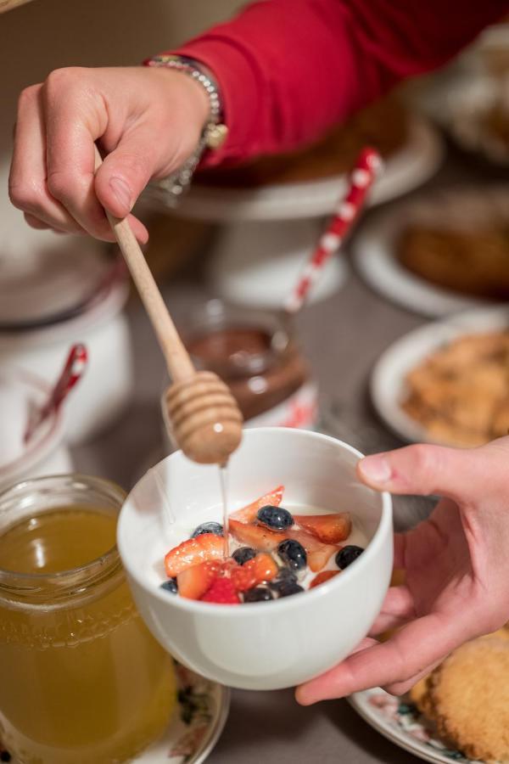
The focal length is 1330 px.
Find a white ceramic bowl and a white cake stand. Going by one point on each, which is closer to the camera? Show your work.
White ceramic bowl: at (267, 624), depth: about 58.2 cm
White cake stand: at (294, 224), depth: about 103.8 cm
Compare the depths: 58.2 < 103.8
Closer: white ceramic bowl
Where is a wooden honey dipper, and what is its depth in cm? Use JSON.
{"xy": [189, 388], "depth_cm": 60.2}
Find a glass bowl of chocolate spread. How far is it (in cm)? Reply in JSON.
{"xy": [254, 362], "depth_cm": 85.5}
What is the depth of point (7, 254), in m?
0.878
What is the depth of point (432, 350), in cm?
96.2
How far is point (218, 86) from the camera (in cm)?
77.5
